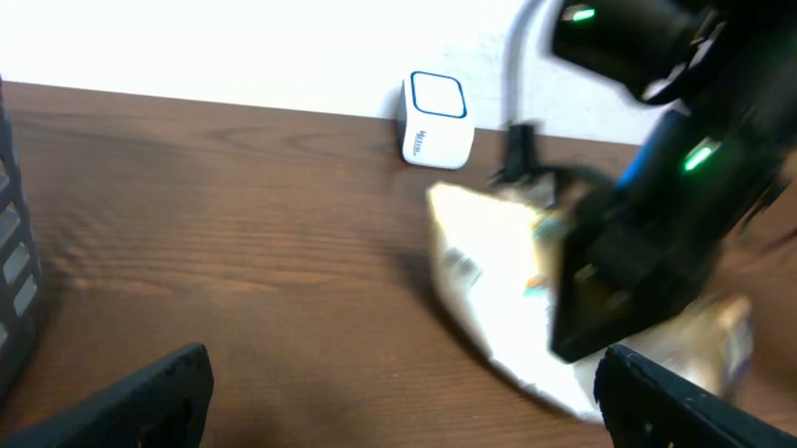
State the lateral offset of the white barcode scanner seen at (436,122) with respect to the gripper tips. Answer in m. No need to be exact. Probably 0.04 metres right.
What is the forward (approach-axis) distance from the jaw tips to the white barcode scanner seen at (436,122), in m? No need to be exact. 0.42 metres ahead.
